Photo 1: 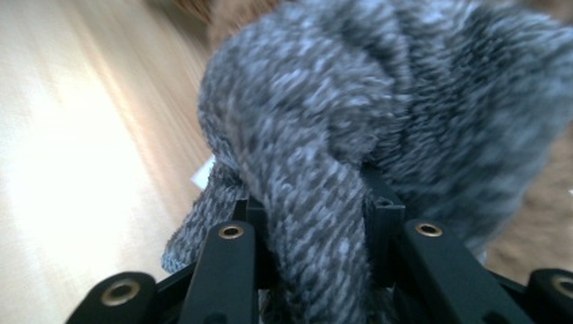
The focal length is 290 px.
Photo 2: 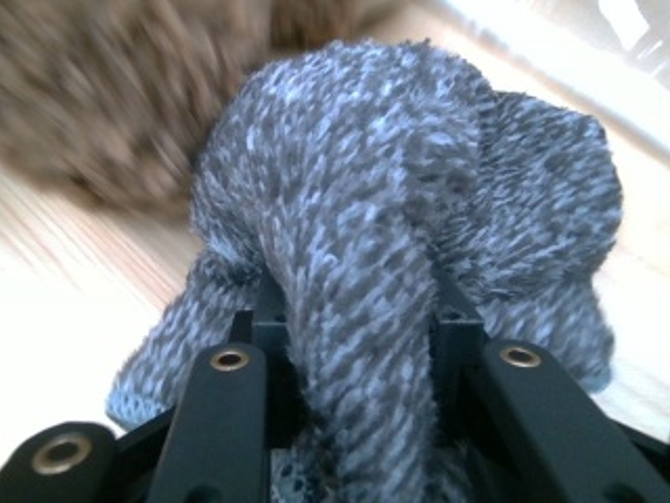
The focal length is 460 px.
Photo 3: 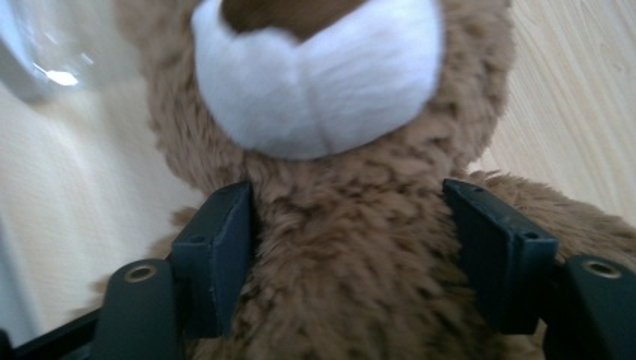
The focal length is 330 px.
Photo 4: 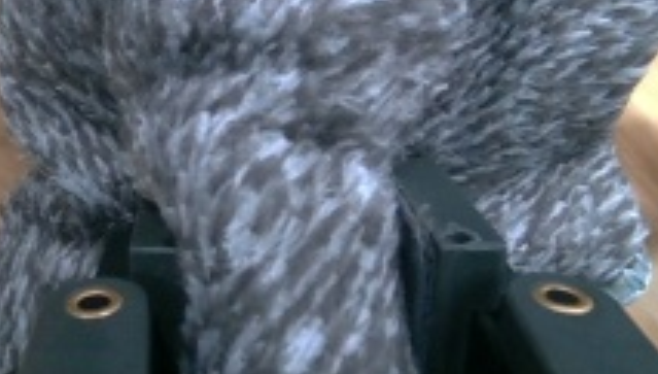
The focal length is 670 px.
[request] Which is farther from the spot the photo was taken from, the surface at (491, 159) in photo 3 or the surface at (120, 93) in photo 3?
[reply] the surface at (491, 159) in photo 3
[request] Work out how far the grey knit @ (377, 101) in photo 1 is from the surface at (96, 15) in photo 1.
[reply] around 21.9 centimetres
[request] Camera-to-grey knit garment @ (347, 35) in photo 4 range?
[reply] around 8.3 centimetres
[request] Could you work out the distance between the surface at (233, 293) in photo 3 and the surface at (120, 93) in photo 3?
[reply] around 13.1 centimetres
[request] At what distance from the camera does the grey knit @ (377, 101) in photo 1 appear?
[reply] around 8.1 centimetres
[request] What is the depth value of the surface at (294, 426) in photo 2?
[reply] around 7.7 centimetres
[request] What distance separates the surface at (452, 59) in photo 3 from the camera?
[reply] around 9.0 centimetres
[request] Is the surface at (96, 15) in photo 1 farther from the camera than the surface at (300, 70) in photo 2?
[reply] yes
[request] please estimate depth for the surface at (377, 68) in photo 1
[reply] around 8.2 centimetres
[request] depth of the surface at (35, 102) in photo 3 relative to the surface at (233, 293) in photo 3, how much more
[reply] around 7.0 centimetres
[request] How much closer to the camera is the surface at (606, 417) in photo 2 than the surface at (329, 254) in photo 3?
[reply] 2.2 centimetres
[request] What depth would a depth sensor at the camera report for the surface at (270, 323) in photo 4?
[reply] around 7.2 centimetres
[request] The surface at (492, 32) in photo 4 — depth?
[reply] around 9.8 centimetres
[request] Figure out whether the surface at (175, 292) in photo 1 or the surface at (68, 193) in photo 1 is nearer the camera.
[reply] the surface at (175, 292) in photo 1
